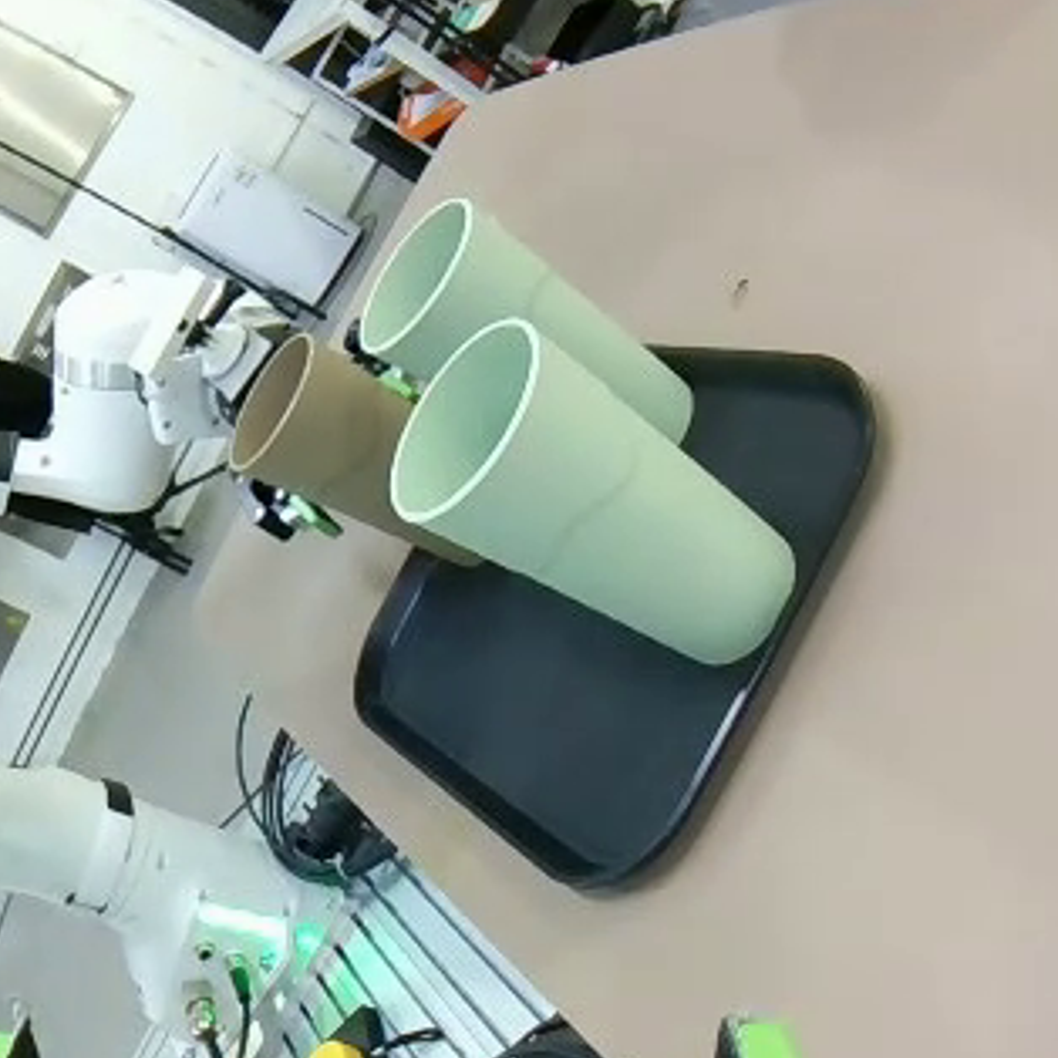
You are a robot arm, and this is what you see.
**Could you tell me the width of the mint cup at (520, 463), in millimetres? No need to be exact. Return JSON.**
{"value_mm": 73}

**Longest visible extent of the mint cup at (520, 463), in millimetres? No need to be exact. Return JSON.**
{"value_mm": 170}

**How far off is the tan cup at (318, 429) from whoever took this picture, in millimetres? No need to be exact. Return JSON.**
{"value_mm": 632}

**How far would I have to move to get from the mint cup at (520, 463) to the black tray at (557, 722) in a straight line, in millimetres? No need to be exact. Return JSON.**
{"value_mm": 208}

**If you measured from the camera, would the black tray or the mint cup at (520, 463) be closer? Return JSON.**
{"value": "mint cup"}

